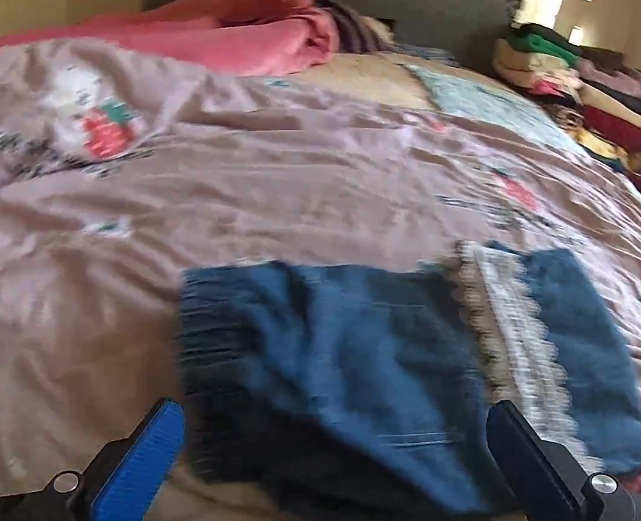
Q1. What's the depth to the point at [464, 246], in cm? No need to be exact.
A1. 27 centimeters.

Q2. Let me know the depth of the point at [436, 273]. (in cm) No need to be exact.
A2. 28 centimeters.

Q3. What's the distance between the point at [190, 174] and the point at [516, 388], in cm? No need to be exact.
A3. 35 centimeters.

